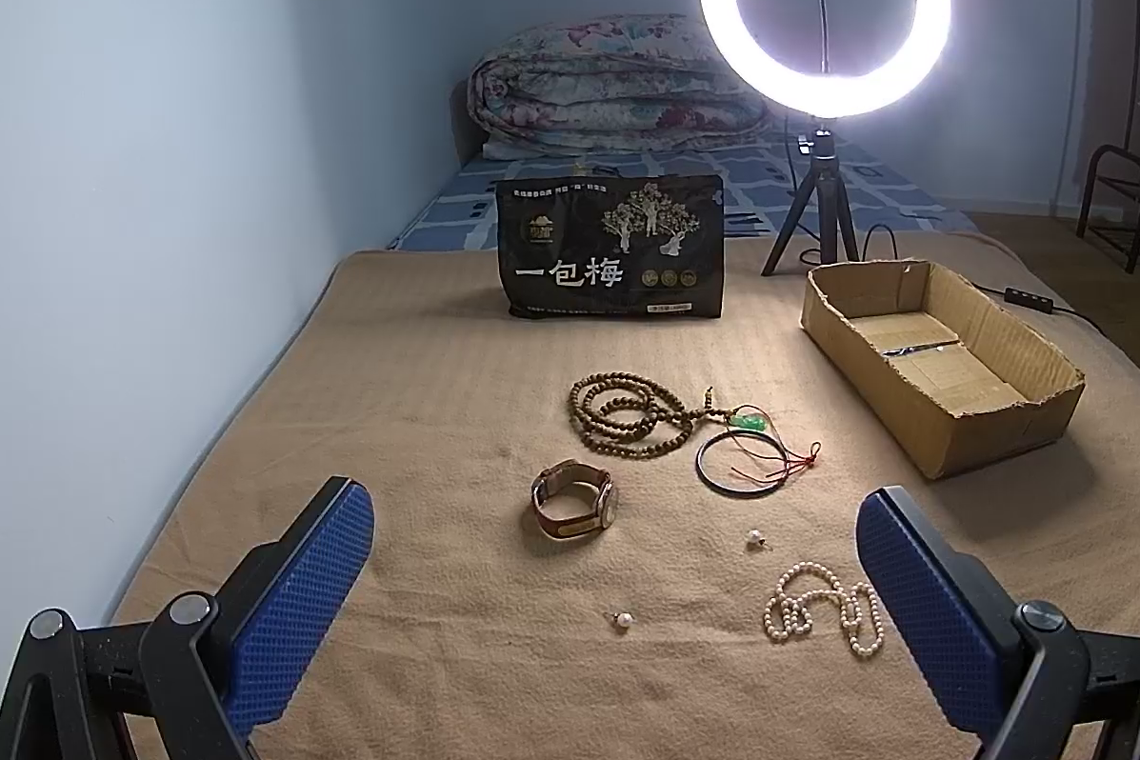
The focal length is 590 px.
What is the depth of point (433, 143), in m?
1.148
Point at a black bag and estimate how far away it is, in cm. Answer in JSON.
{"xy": [612, 249], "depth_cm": 60.9}
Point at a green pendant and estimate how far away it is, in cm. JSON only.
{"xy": [748, 422], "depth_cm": 46.5}
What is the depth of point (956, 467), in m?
0.374
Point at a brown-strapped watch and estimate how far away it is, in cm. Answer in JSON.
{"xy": [574, 498], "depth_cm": 40.2}
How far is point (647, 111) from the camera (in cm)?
131.2
